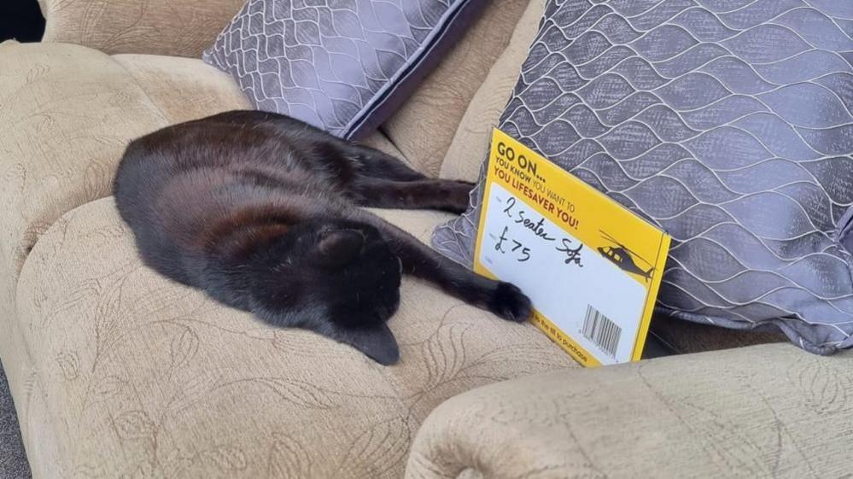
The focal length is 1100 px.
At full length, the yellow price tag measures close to 230 mm.
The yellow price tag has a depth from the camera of 1033 mm.
